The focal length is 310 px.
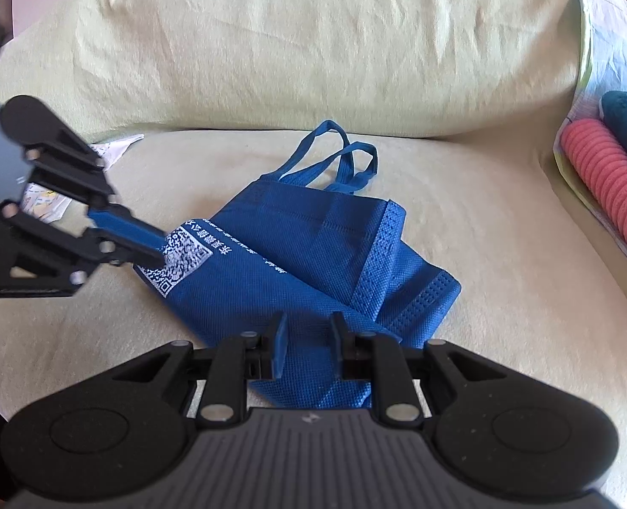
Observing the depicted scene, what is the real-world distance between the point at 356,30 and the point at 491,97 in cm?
24.8

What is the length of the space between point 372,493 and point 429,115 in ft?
1.748

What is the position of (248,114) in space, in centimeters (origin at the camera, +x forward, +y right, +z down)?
(51.1, -11.6, -24.9)

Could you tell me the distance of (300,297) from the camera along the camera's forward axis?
0.531 ft

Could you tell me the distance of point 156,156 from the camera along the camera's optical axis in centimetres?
43.8

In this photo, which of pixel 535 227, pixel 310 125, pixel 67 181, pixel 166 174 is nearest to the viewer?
pixel 67 181

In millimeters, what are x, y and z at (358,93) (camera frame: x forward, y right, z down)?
(456, 73, -261)

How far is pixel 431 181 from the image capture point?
0.354m

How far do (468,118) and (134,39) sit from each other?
0.659 metres

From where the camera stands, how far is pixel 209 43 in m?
0.436

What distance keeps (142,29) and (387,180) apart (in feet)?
1.833

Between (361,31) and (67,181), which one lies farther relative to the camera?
(361,31)

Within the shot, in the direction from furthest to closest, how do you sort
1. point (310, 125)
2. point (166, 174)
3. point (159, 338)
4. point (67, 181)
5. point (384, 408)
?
point (310, 125), point (166, 174), point (159, 338), point (67, 181), point (384, 408)

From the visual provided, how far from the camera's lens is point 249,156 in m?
0.407

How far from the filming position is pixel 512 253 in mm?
253

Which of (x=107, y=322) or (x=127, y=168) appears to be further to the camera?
(x=127, y=168)

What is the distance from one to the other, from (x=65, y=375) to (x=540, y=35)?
0.720 m

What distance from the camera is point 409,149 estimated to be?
0.438 metres

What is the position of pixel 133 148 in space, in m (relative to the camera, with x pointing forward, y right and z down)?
(0.477, -0.327, -0.189)

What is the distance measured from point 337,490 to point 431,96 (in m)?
0.531

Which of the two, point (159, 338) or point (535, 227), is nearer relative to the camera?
point (159, 338)

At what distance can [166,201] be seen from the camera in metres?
0.316

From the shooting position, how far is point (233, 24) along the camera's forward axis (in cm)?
41.1
